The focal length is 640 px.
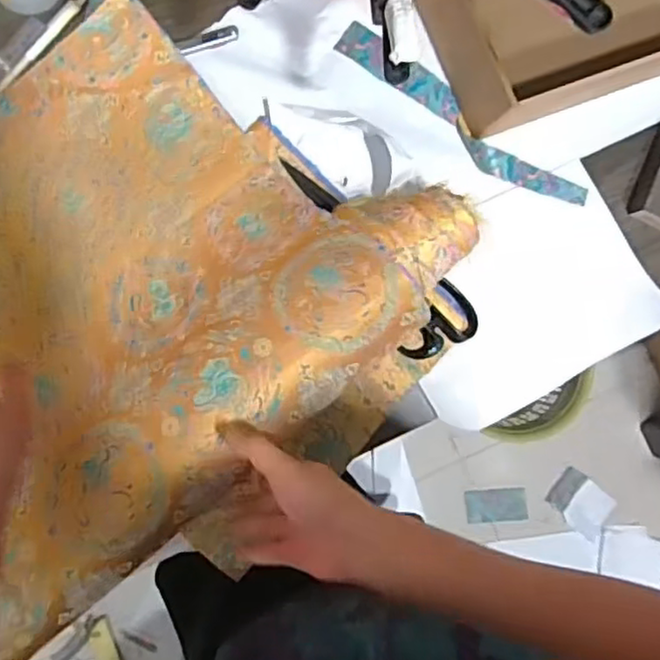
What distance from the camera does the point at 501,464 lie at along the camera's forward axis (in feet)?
4.630

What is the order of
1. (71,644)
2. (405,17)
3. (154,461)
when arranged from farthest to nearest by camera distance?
(71,644) → (154,461) → (405,17)

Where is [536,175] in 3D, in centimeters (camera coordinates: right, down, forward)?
(19.9, -15.3, 65.4)

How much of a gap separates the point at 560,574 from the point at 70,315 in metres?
0.454

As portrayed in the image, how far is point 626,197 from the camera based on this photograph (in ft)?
2.197

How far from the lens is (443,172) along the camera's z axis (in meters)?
0.680

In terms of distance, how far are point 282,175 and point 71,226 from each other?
0.217 metres

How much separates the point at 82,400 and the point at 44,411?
0.136ft

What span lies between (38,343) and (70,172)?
172mm

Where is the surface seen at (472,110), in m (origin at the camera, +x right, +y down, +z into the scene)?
(0.138, -0.217, 0.641)

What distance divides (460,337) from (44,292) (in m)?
0.408

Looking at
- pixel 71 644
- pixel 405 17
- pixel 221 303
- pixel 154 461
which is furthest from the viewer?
pixel 71 644

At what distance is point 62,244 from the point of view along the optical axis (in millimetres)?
601

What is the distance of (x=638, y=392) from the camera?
1.396 m

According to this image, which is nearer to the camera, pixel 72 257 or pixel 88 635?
pixel 72 257

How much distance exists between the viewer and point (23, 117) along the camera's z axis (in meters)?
0.593

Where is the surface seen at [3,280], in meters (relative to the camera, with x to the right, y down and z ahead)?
(-0.319, -0.048, 0.590)

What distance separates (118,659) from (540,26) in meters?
1.253

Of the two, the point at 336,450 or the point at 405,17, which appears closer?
the point at 405,17

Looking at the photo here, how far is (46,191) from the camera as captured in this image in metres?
0.597

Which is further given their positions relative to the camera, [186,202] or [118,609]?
[118,609]

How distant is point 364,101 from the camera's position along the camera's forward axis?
64.4 cm

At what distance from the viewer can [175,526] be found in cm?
54.1
